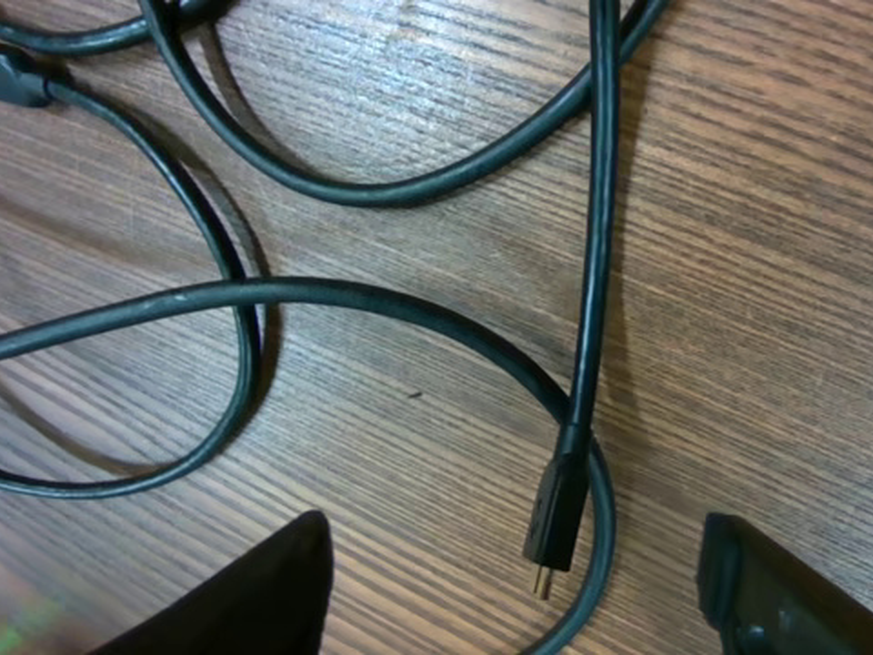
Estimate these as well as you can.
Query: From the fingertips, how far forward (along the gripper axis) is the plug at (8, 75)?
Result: 3.8 inches
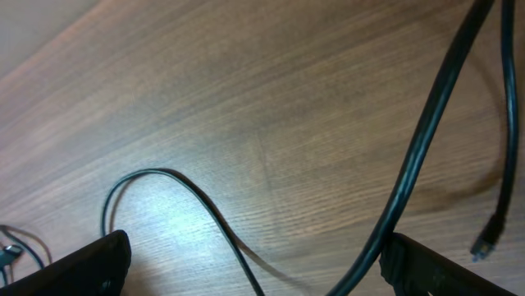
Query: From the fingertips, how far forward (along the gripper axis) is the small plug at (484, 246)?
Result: 2.4 inches
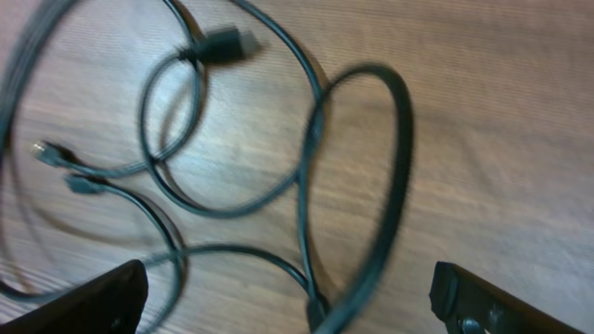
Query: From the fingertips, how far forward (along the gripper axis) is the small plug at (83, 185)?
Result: 4.8 inches
